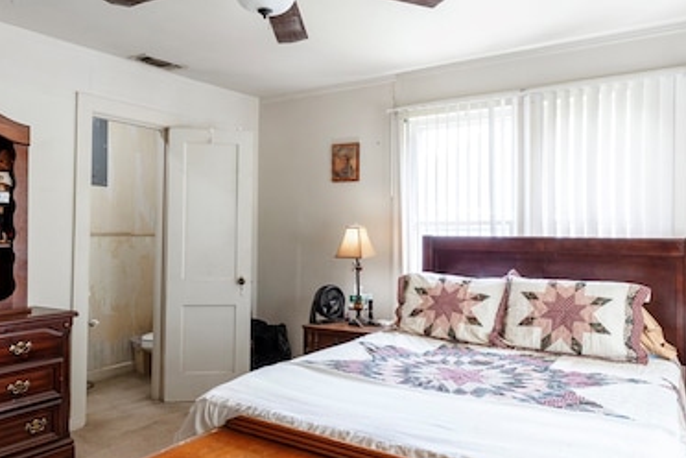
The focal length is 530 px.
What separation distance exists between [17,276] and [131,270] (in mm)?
2045

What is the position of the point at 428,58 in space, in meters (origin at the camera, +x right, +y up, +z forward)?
(0.61, 1.22, 3.76)

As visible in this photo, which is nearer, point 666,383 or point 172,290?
point 666,383

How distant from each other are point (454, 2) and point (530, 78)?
105 centimetres

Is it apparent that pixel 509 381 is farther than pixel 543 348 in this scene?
No

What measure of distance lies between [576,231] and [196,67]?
115 inches

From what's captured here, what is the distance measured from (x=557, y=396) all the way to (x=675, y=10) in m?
2.26

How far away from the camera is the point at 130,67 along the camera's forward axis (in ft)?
12.5

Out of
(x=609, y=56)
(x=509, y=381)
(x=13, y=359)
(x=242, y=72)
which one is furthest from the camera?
(x=242, y=72)

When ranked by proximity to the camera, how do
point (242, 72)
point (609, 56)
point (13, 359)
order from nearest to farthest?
point (13, 359)
point (609, 56)
point (242, 72)

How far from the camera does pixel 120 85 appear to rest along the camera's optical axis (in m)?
3.75

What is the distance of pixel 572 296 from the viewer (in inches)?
112

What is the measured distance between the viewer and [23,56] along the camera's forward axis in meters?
3.19

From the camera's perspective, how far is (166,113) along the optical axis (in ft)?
13.5

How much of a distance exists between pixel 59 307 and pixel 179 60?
1.88 m

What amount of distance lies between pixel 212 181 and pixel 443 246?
1.90m

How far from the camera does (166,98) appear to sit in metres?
4.10

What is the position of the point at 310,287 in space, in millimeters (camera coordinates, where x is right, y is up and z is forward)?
(-283, -502, 4620)

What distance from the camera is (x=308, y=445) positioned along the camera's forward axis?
5.23ft

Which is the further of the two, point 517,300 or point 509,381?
point 517,300

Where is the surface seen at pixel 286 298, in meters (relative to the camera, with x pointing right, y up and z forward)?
(-0.51, -0.61, 4.74)

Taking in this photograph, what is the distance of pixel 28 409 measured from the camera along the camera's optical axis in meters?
2.82

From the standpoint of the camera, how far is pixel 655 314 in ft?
10.1
